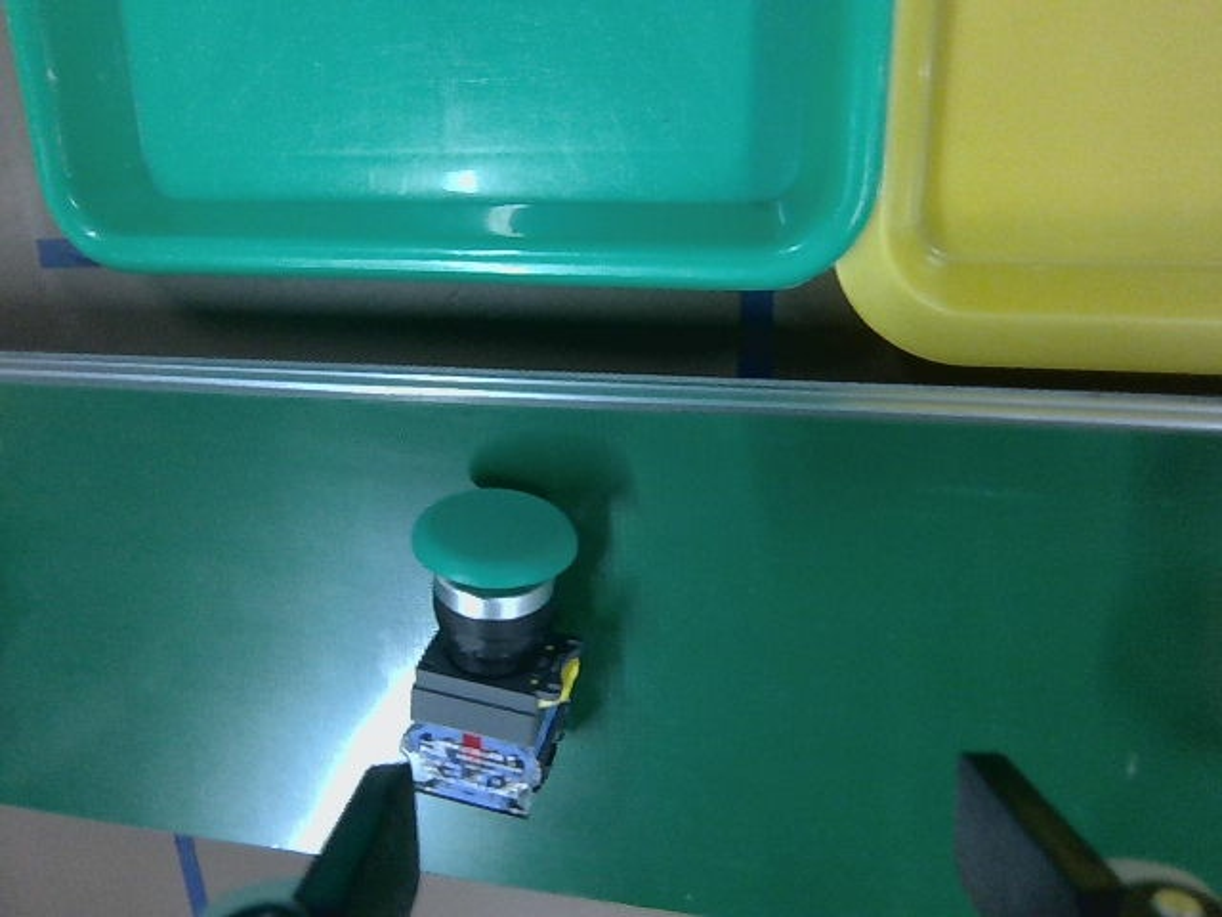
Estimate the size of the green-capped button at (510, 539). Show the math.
Actual span: about 3.9 cm
Opposite edges: (413, 539), (575, 539)
Span in pixels = 575 - 413 = 162 px
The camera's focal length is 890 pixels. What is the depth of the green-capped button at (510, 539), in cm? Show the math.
Depth = focal length * actual span / span in pixels = 890 * 3.9 / 162 = 21.4 cm
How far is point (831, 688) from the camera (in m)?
0.23
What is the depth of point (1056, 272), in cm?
24.2
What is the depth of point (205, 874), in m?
0.40
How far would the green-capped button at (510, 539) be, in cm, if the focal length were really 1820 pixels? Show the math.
Depth = focal length * actual span / span in pixels = 1820 * 3.9 / 162 = 43.8 cm
